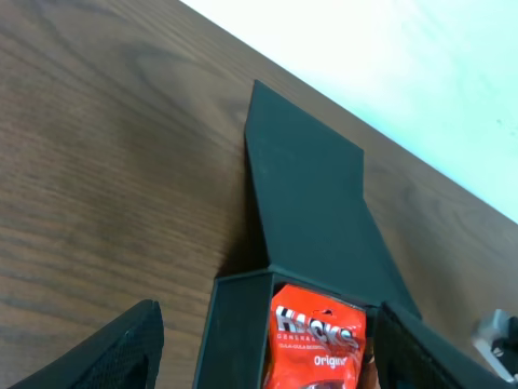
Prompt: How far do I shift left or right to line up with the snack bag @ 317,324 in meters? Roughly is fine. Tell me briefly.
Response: Something like 0.04 m right.

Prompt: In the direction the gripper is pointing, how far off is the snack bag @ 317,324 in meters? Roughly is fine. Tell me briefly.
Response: About 0.14 m along the axis.

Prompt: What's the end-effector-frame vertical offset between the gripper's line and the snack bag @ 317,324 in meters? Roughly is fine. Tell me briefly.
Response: Just 0.15 m down.

